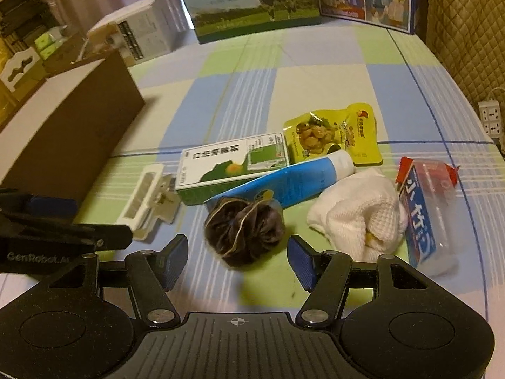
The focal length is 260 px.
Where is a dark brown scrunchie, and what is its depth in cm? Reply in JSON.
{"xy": [242, 230], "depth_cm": 19.0}
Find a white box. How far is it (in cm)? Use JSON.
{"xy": [143, 30], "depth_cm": 49.2}
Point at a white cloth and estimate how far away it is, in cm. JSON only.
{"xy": [363, 203], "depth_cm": 16.3}
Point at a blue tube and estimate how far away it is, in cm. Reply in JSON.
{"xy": [289, 185], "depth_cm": 22.9}
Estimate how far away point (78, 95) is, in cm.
29.1
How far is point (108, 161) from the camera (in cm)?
36.1
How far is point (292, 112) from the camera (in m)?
0.324
